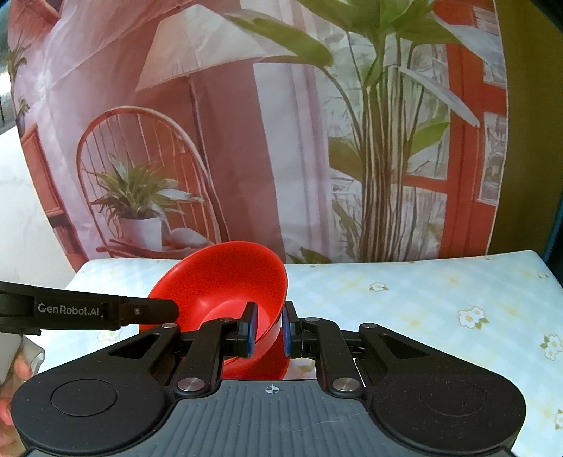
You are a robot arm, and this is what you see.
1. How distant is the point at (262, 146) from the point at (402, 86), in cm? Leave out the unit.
23.2
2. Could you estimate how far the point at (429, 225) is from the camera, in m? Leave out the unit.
0.370
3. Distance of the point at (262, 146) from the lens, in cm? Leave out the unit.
39.2
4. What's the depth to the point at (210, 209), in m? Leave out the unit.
0.489
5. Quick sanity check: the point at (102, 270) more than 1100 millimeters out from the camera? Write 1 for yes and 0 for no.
0
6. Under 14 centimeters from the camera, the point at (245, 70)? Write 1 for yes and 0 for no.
0
